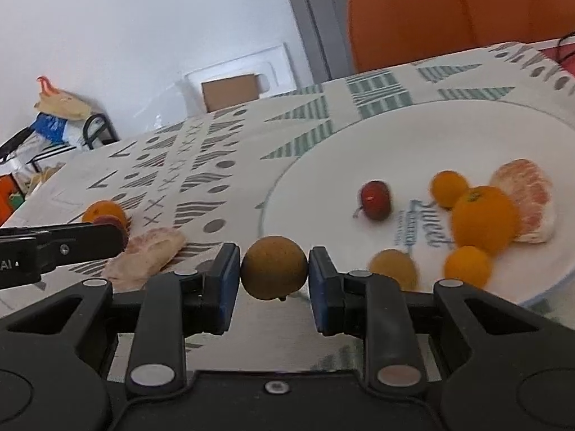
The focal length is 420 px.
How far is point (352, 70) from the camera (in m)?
1.716
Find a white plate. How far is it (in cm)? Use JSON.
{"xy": [404, 146], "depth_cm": 30.0}
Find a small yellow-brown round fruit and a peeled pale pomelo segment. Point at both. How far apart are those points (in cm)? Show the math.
Small yellow-brown round fruit: at (275, 268), depth ≈ 12.3 cm
Peeled pale pomelo segment: at (529, 187), depth ≈ 20.7 cm
Gap in the image plane ≈ 14.4 cm
Depth gap = 20.7 - 12.3 = 8.4 cm
Straight-line distance = √(gap in the image plane² + depth gap²) = √(14.4² + 8.4²) = 16.7 cm
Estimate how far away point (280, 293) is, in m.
0.124
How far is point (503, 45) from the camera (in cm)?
46.8
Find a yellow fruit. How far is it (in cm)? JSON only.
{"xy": [469, 265], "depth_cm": 18.0}
